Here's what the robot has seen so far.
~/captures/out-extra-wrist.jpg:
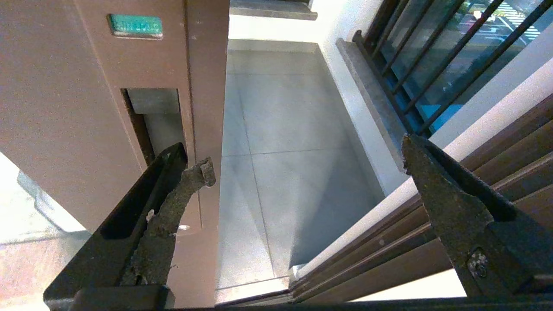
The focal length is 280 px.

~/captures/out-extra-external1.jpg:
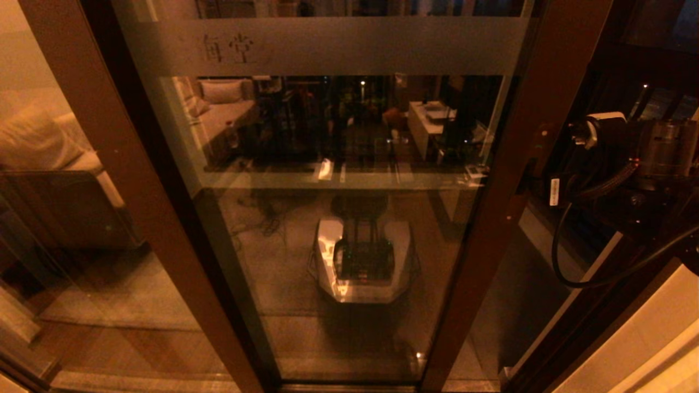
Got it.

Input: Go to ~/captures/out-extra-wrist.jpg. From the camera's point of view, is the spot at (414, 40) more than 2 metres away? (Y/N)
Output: N.
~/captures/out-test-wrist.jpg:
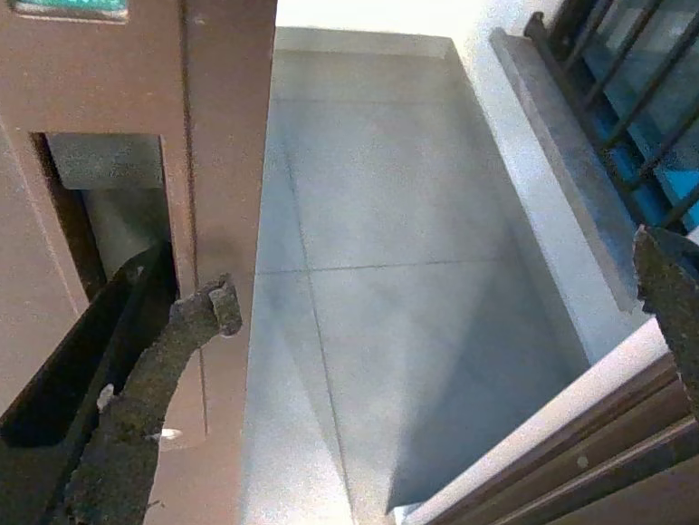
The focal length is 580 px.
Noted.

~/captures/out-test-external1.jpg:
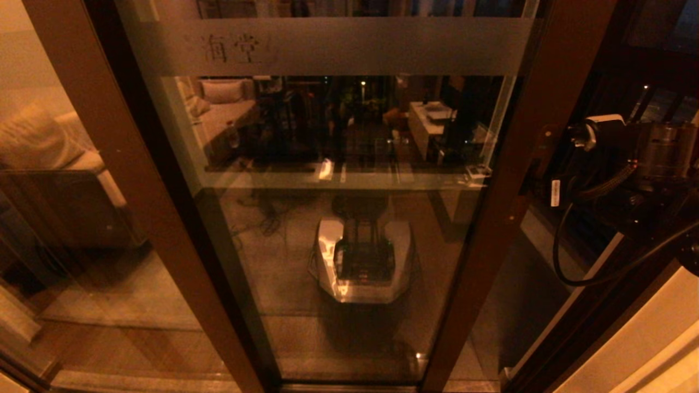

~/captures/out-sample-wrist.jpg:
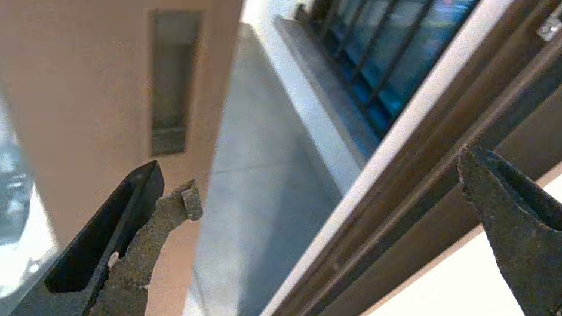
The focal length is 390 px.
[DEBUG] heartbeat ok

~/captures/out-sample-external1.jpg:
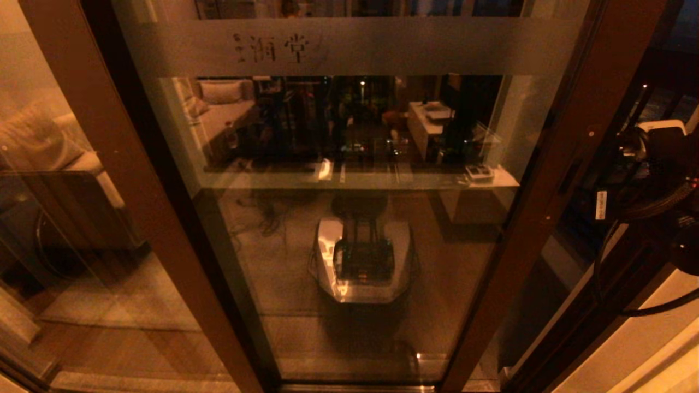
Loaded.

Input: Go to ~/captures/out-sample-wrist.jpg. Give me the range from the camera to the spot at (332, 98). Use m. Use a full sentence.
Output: As far as I can tell, the spot at (332, 98) is 1.35 metres from the camera.
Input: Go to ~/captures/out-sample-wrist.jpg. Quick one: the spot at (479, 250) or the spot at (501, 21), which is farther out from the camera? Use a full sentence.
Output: Given the spot at (501, 21) and the spot at (479, 250), the farther one from the lens is the spot at (479, 250).
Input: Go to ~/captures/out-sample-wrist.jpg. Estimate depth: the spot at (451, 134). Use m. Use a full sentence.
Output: The photo places the spot at (451, 134) at a depth of 0.34 metres.
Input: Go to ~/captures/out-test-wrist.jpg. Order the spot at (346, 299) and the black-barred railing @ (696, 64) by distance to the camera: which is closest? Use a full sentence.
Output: Of the spot at (346, 299) and the black-barred railing @ (696, 64), the camera is closer to the black-barred railing @ (696, 64).
